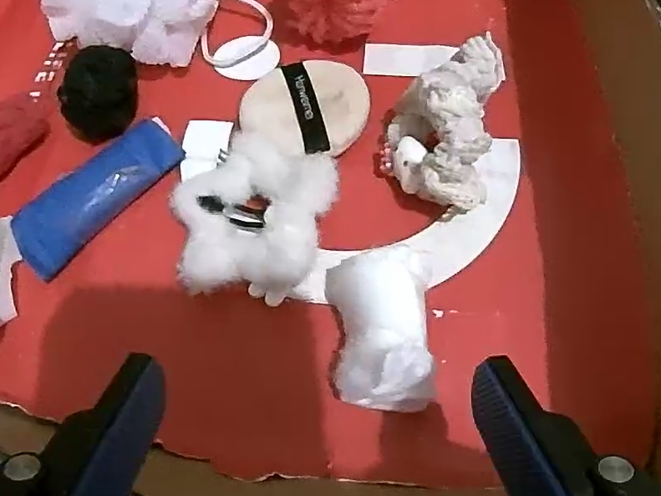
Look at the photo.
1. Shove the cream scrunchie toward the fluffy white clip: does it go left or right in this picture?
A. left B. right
A. left
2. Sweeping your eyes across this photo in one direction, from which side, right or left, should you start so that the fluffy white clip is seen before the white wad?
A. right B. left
B. left
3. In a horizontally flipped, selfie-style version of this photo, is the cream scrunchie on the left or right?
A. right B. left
B. left
